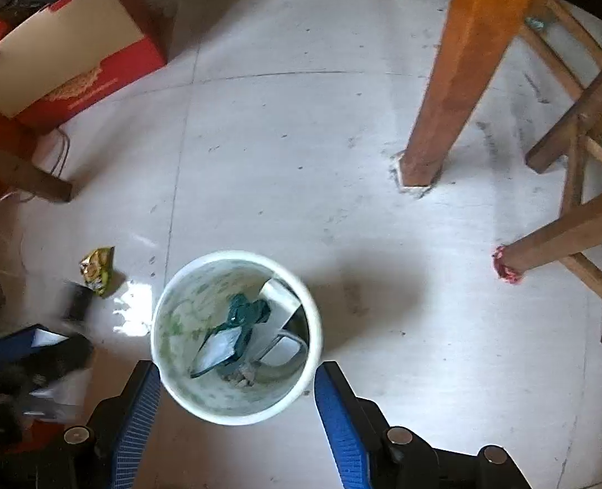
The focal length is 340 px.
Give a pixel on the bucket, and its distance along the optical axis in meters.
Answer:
(312, 356), 0.320 meters

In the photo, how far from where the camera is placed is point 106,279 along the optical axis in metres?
0.53

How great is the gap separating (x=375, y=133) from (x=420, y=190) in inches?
4.92

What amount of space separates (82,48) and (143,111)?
0.20 m

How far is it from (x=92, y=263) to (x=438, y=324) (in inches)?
23.65

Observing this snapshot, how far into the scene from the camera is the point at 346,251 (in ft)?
1.71

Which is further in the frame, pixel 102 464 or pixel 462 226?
pixel 462 226

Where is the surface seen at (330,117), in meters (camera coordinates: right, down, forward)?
(0.059, -0.224, 0.573)

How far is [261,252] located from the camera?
1.740ft

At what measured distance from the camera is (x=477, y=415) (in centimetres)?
44.3

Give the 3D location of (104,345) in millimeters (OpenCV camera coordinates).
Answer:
(-350, 179, 516)

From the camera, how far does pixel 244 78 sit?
0.61 metres

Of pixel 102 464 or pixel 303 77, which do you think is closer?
pixel 102 464

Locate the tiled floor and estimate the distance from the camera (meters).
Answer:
(299, 151), 0.564 meters

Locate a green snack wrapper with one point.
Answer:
(98,261)

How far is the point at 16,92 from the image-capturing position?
1.553 feet

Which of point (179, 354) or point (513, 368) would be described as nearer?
point (179, 354)

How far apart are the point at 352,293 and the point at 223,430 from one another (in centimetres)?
29.7

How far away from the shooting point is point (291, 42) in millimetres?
623

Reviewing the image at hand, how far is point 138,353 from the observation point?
0.51m
